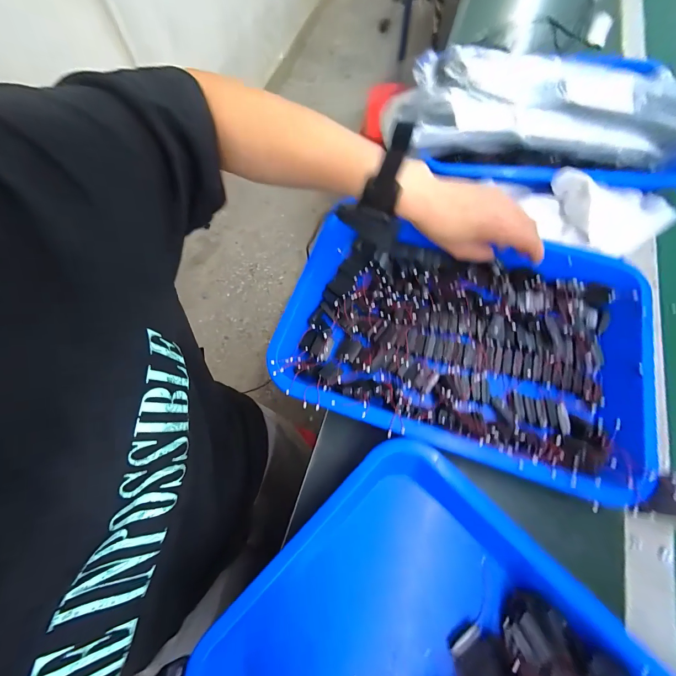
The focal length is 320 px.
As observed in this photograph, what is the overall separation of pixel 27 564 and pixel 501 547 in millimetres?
333

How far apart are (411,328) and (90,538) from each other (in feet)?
1.071

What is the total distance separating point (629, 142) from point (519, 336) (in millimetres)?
321

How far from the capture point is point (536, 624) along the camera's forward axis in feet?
0.831

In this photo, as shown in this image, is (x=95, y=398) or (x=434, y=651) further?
(x=434, y=651)

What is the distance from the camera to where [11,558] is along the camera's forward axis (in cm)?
15.8

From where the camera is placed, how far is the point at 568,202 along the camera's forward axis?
419 mm

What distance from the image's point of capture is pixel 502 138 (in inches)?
16.60

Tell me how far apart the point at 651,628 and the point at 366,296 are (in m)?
0.403

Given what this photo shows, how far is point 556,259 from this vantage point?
381 mm

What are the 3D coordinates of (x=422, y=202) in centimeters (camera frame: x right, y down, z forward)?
(7.8, -12.5, 30.0)

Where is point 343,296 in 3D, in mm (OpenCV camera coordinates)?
(7, -51, 389)

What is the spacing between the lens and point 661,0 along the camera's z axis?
1.114 meters

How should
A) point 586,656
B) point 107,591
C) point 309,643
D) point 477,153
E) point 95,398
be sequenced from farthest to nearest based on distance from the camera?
point 477,153 > point 309,643 > point 586,656 > point 107,591 > point 95,398

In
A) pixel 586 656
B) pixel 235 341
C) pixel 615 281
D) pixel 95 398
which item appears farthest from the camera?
pixel 235 341

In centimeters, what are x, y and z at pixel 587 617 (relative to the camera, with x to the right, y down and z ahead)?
(19.0, 21.2, 24.5)

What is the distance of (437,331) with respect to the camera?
14.59 inches

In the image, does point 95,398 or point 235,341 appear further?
point 235,341

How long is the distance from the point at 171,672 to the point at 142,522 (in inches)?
4.67

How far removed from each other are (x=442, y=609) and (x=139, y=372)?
33.0 centimetres

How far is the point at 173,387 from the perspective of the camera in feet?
0.803

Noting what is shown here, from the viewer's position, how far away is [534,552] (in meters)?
0.265

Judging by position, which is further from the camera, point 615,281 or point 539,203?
point 539,203
